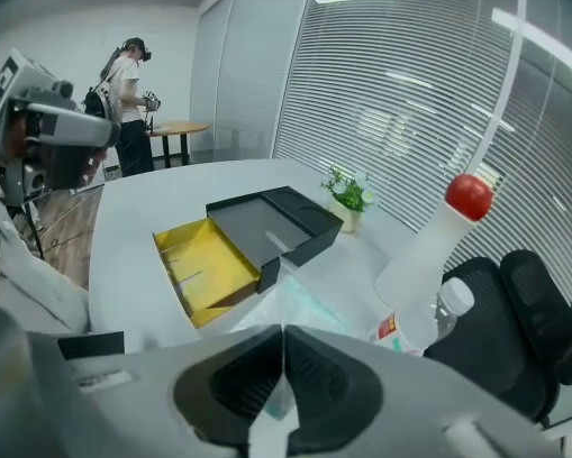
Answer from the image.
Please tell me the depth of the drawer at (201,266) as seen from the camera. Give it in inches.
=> 11.8 in.
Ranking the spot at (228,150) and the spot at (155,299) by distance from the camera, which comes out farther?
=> The spot at (228,150).
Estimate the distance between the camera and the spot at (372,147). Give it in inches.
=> 28.7 in.
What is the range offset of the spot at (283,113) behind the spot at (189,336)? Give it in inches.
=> 33.3 in.
